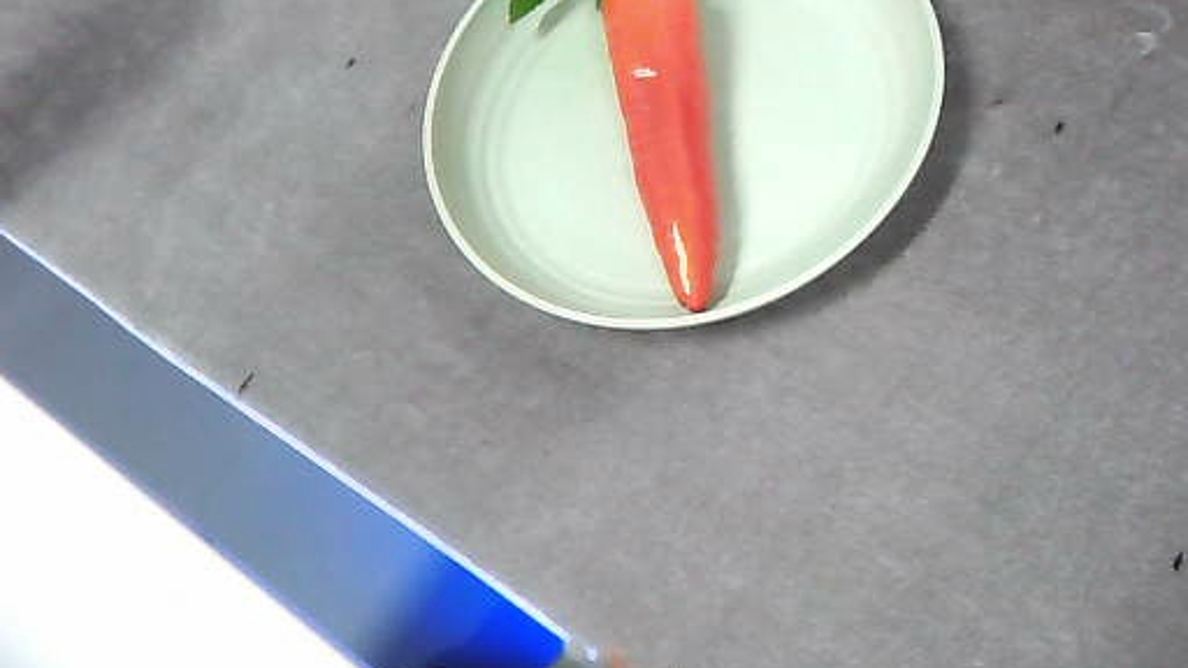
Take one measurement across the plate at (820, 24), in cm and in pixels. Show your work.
Real size ≈ 19.5 cm
Edges: (425, 125), (933, 125)
Size in pixels = 933 - 425 = 508 px
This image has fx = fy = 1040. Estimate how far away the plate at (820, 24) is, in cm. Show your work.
Distance from the camera = focal length × real size / size in pixels = 1040 × 19.5 / 508 = 39.9 cm
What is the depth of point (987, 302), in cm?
36.8
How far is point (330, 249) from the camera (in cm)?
44.2
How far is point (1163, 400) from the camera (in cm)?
34.3
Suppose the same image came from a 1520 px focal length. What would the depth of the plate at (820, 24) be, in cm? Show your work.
Distance from the camera = focal length × real size / size in pixels = 1520 × 19.5 / 508 = 58.3 cm
